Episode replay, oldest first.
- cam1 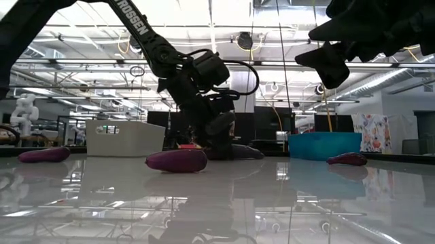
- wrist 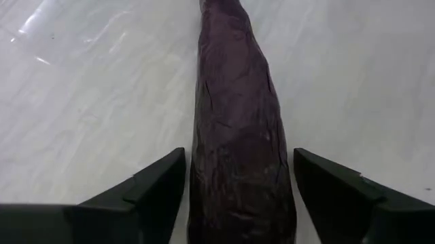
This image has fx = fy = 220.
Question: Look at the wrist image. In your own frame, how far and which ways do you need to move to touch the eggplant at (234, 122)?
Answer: Left by 4 millimeters, up by 29 millimeters, back by 22 millimeters.

